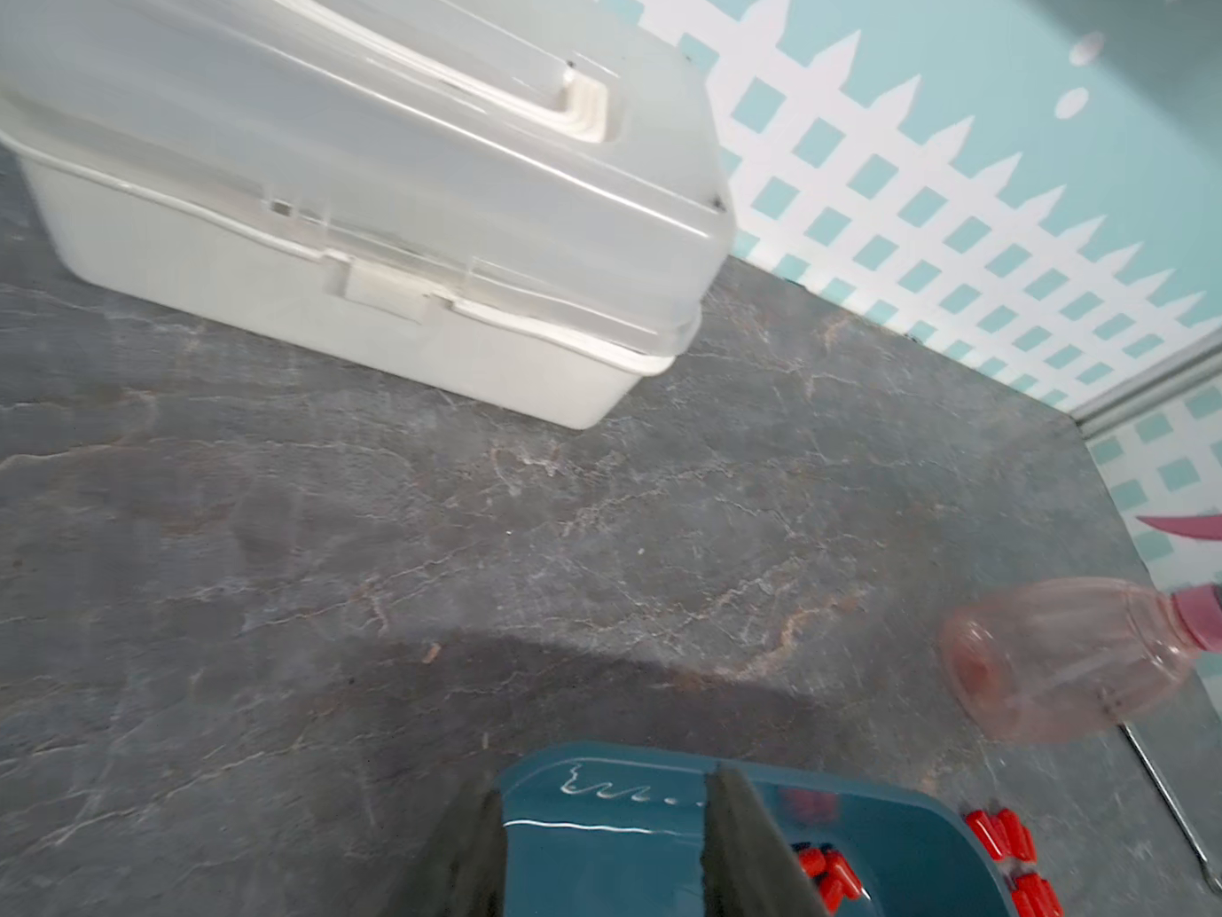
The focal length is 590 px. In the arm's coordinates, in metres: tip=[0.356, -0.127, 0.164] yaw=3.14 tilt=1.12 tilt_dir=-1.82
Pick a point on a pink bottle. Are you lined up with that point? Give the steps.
Pink bottle: at (1061, 656)
Where the gripper would land, going straight down: (398, 858)
Gap right in the picture ≈ 0.346 m
Gap up in the picture ≈ 0.097 m
Picture right, in the arm's axes = (cos(yaw), sin(yaw)) = (cos(3.14), sin(3.14)) = (-1.000, 0.002)
Picture up, in the arm's axes = (-sin(yaw), cos(yaw)) = (-0.002, -1.000)
Move = gap right · picture right + gap up · picture up = 0.346 · (-1.000, 0.002) + 0.097 · (-0.002, -1.000) = (-0.346, -0.096) m
New position = tip + move = (0.356, -0.127) + (-0.346, -0.096) = (0.010, -0.223) m
Length of the move = √((-0.346)² + (-0.096)²) = 0.359 m
Lined up (within 0.02 m)? 0.359 ≥ 0.02, so no
